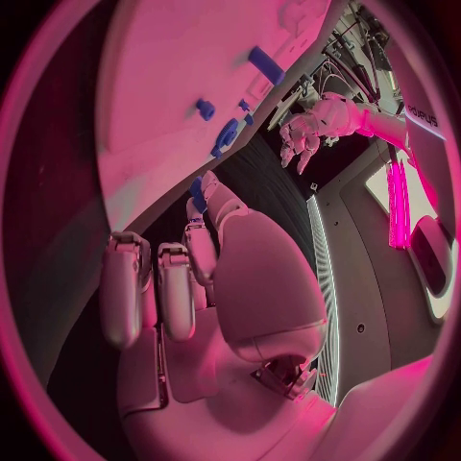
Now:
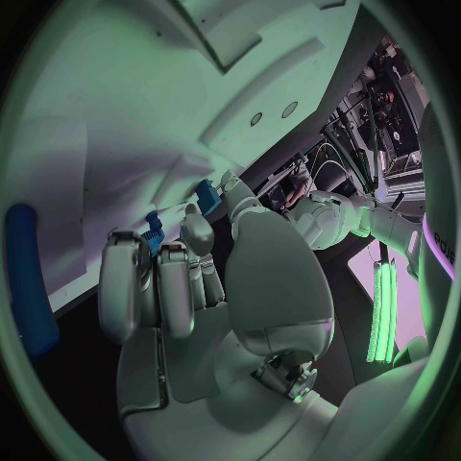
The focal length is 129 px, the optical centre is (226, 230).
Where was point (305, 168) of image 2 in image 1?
[313, 89]
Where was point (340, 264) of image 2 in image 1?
[358, 185]
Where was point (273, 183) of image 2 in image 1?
[283, 111]
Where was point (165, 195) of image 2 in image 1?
[253, 86]
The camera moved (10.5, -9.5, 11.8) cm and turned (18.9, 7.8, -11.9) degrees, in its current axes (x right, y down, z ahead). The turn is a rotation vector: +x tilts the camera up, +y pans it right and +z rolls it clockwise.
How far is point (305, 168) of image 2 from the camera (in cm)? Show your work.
Same point in image 1: (313, 89)
Lens distortion: too large to triangulate
Depth ≈ 128.3 cm
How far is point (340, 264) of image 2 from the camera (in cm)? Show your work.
Same point in image 1: (358, 185)
Lens distortion: too large to triangulate
Depth ≈ 181.2 cm
